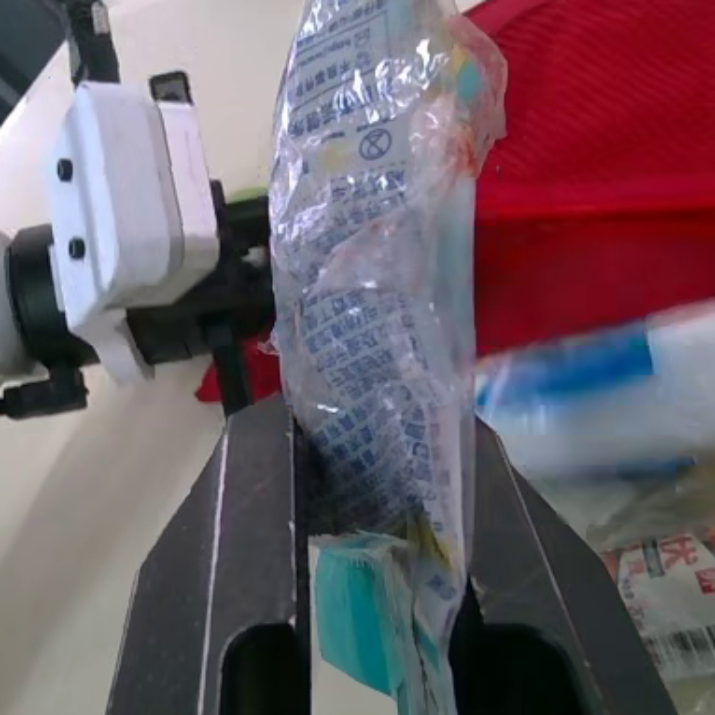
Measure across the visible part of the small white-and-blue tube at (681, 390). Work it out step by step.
Physical size ≈ 3.5 cm
Endpoints: (655, 313), (702, 451)
Apparent size = √((702 - 655)² + (451 - 313)²) = 146 px
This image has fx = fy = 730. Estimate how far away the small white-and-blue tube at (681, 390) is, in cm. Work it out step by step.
Distance from the camera = focal length · physical size / apparent size = 730 · 3.5 / 146 = 17.5 cm
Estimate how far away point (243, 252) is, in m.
0.22
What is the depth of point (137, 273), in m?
0.17
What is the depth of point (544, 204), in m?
0.21
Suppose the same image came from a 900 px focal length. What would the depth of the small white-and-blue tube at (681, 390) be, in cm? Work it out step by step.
Distance from the camera = focal length · physical size / apparent size = 900 · 3.5 / 146 = 21.6 cm
